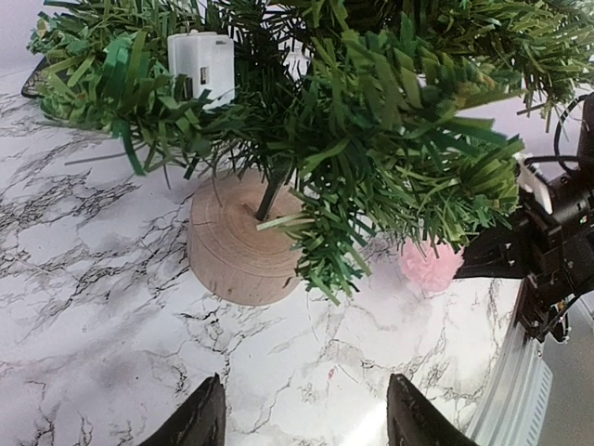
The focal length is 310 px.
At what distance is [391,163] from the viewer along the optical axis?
3.14 inches

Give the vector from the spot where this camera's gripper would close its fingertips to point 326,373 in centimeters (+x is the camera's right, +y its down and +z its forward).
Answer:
(1.7, 6.1, 13.7)

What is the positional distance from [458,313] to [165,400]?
1.035ft

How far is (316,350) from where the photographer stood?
240 mm

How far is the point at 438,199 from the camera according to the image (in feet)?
0.282

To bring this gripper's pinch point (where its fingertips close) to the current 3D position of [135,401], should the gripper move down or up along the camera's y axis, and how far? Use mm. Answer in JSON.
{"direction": "down", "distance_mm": 60}

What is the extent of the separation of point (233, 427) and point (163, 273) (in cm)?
12.8

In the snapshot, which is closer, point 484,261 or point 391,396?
point 391,396

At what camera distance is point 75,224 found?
0.220m

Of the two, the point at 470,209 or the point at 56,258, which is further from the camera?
the point at 56,258

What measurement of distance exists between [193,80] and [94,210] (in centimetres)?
21.5

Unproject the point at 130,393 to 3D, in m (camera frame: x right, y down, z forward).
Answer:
(-0.114, 0.108, 0.166)

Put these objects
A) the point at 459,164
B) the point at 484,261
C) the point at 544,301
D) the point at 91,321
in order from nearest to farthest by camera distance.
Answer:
1. the point at 459,164
2. the point at 91,321
3. the point at 484,261
4. the point at 544,301

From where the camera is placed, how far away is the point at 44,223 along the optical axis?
20.6 centimetres

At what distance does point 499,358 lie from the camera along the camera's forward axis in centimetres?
31.0

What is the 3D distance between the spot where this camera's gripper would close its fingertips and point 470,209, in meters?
0.078

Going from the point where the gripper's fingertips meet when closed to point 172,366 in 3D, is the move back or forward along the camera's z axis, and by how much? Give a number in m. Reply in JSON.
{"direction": "forward", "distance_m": 0.097}

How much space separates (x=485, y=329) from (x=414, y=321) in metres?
0.121

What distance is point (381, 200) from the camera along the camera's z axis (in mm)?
92

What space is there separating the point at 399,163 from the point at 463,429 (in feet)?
0.958

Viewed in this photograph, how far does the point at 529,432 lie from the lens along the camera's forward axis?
255 mm

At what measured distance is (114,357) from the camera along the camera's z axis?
17.6 cm

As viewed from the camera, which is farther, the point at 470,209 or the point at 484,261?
the point at 484,261

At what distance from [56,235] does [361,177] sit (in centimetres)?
25.3

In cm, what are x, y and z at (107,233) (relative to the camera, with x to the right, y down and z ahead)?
(-16.4, 0.4, 22.8)

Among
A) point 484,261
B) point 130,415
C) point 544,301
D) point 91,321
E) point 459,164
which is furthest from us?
point 544,301

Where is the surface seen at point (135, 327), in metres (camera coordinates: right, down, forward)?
(-0.120, 0.070, 0.195)
